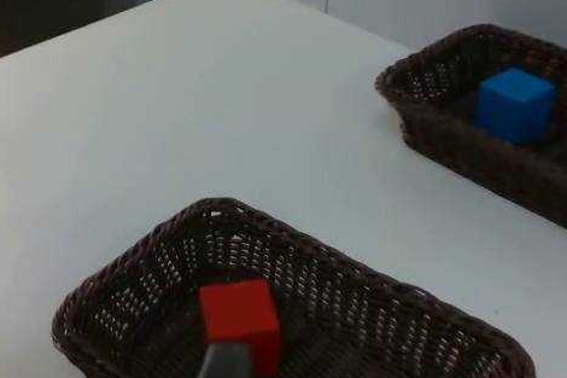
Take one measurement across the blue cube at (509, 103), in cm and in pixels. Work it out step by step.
True span: about 7.1 cm
Edges: (481, 92), (549, 119)
Span in pixels = sqrt((549 - 481)^2 + (119 - 92)^2) = 73 px
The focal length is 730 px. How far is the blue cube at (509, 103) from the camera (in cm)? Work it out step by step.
Depth = focal length * true span / span in pixels = 730 * 7.1 / 73 = 71.0 cm
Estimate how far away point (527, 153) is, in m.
0.629
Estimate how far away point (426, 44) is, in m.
0.903
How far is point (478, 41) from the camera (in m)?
0.793
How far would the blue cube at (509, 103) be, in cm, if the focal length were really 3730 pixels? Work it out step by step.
Depth = focal length * true span / span in pixels = 3730 * 7.1 / 73 = 362.8 cm
